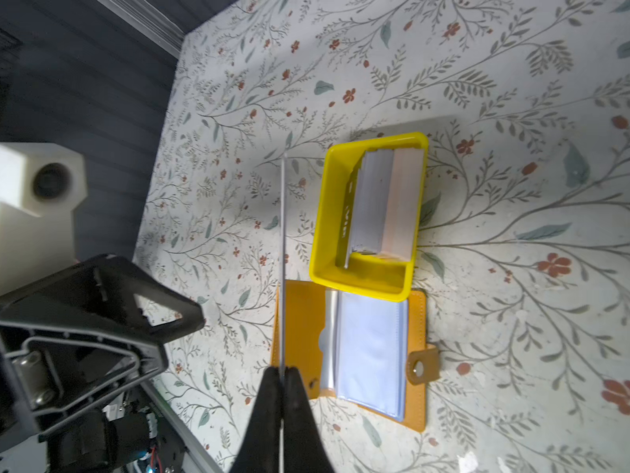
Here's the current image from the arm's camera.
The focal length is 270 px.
Q1. How far from the camera would you say the black card at 347,231 is (mm)?
A1. Around 255 mm.

Q2. Which of the spot at 205,95 and the spot at 246,243 is the camera farther from?
A2. The spot at 205,95.

Q3. Tell me the distance between the camera and the spot at 351,415. In mm, please.
A3. Around 263 mm.

Q4. In this photo, does the spot at 151,256 lie less than 1000 mm from the point the shot was taken from? Reply YES or NO.
A4. YES.

Q5. Estimate the distance between the camera and the spot at 464,234. In mm, please.
A5. Around 237 mm.

Q6. Would you say the spot at 595,252 sits under 120 mm away from the camera? Reply YES or NO.
A6. NO.

